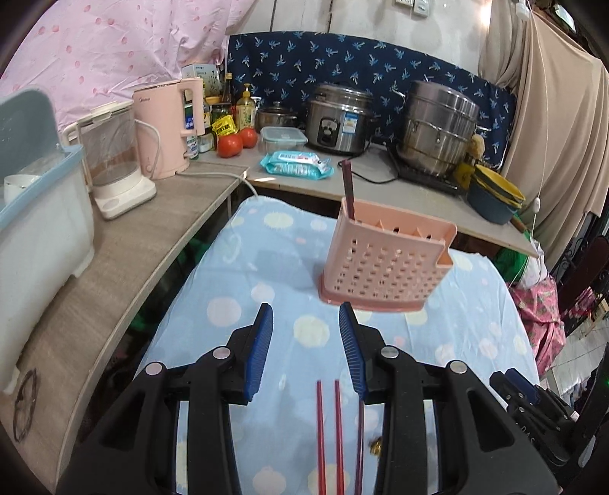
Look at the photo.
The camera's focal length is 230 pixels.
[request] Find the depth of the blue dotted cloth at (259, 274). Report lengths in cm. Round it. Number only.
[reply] 36
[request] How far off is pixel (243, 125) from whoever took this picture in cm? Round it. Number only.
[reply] 85
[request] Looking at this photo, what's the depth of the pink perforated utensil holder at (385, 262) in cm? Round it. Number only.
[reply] 28
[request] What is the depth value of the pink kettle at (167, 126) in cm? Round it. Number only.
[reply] 43
